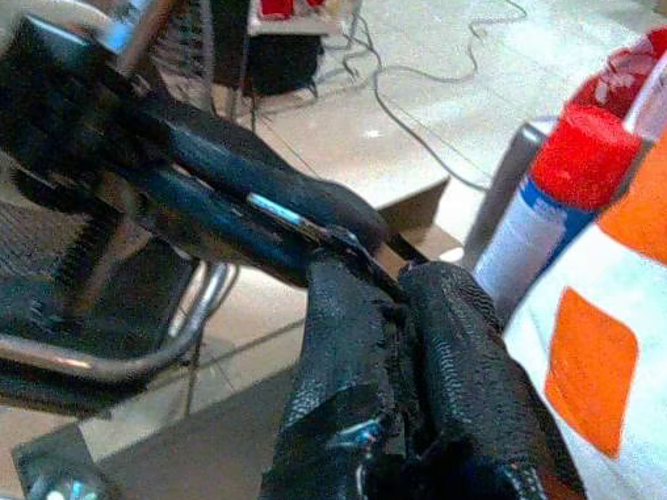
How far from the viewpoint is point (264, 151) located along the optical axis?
12.6cm

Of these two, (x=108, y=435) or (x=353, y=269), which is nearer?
(x=353, y=269)

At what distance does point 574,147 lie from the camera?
0.352m

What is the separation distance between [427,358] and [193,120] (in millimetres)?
91

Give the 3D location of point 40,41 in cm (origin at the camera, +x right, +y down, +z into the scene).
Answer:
(-7.2, -5.1, 13.1)

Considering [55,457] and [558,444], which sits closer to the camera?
[558,444]

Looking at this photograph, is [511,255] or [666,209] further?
[511,255]

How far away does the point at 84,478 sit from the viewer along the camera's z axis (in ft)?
1.089

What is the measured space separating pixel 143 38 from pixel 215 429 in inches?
11.54

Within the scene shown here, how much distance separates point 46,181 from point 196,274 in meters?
0.543

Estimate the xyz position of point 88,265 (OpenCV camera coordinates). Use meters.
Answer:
(-0.072, 0.005, 0.160)

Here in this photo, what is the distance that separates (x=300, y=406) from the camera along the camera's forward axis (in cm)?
6.2

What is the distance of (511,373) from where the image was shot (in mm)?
65

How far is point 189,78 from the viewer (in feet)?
1.303

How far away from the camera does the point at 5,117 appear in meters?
0.130

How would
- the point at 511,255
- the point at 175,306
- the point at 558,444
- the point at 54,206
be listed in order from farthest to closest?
the point at 175,306, the point at 511,255, the point at 54,206, the point at 558,444

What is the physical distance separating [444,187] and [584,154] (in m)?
0.693

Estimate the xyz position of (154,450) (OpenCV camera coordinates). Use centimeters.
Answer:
(-11.8, 13.3, 35.7)

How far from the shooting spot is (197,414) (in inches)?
14.98

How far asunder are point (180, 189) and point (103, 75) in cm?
3.7

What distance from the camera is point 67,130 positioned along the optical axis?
131 mm

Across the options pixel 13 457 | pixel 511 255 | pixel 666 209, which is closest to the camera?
pixel 666 209

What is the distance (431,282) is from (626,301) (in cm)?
17.4
